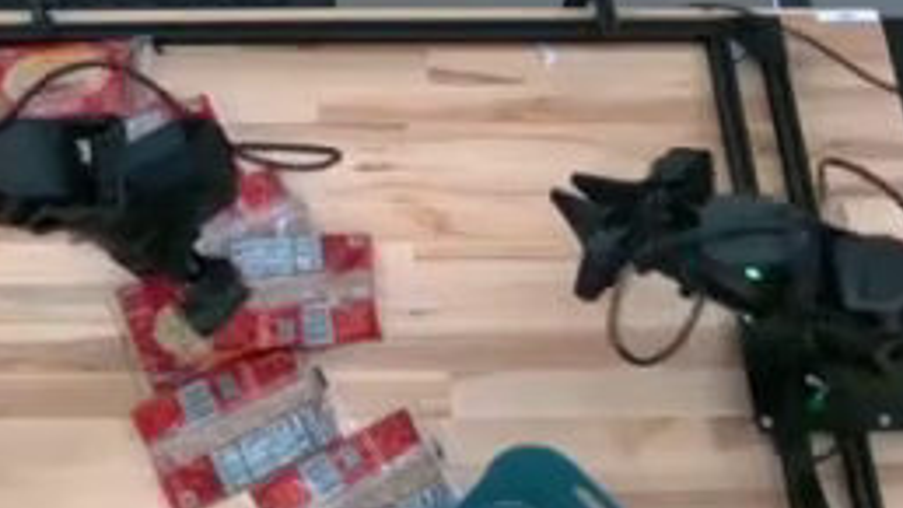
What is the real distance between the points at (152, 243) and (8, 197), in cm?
15.5
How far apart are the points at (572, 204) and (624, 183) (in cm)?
5.5
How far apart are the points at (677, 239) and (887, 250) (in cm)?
15.1
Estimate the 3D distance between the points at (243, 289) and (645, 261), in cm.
33.7
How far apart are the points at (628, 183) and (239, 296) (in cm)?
35.7
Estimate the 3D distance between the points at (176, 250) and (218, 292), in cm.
5.4
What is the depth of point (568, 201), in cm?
95.9
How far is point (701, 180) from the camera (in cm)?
88.9
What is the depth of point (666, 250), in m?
0.91
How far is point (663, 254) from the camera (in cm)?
90.8
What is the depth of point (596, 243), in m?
0.88
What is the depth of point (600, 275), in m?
0.88
